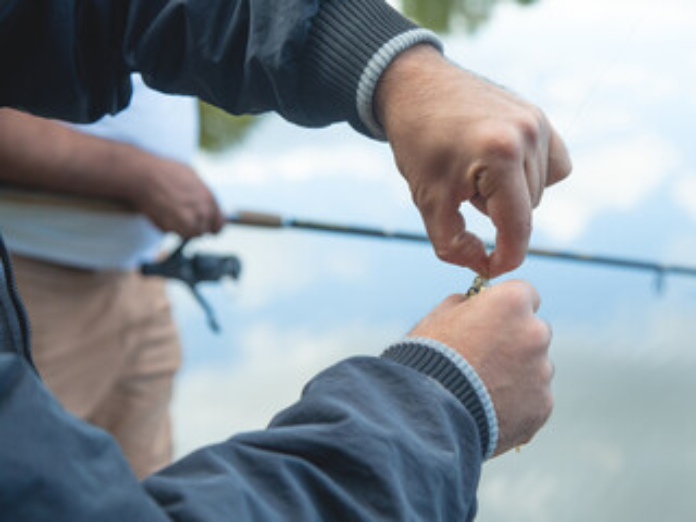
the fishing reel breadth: 0.3 feet
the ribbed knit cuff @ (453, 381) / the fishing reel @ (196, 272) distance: 3.3 feet
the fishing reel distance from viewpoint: 5.7 feet
